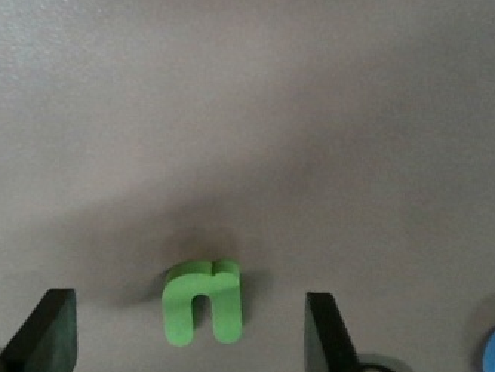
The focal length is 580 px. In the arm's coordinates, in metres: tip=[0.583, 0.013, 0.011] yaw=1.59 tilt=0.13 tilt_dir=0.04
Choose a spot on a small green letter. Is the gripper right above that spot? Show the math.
Small green letter: at (193, 279)
Going straight down, the gripper lands at: (191, 313)
Offset right in the picture ≈ 0.001 m
Offset up in the picture ≈ 0.012 m
Picture right, in the arm's axes = (cos(yaw), sin(yaw)) = (cos(1.59), sin(1.59)) = (-0.019, 1.000)
Picture up, in the arm's axes = (-sin(yaw), cos(yaw)) = (-1.000, -0.019)
Move = offset right × picture right + offset up × picture up = 0.001 × (-0.019, 1.000) + 0.012 × (-1.000, -0.019) = (-0.012, 0.001) m
Target = tip + move = (0.583, 0.013) + (-0.012, 0.001) = (0.571, 0.014) m
Length of the move = √((-0.012)² + 0.001²) = 0.012 m
Lined up (within 0.02 m)? 0.012 < 0.02, so yes
